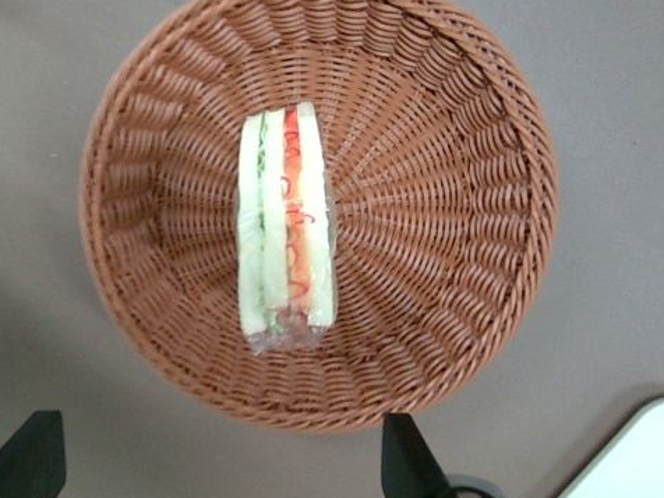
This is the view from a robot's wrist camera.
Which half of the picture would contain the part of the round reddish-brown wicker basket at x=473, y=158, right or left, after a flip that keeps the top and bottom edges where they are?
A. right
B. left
B
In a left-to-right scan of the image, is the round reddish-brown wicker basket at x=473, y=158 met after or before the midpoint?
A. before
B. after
B
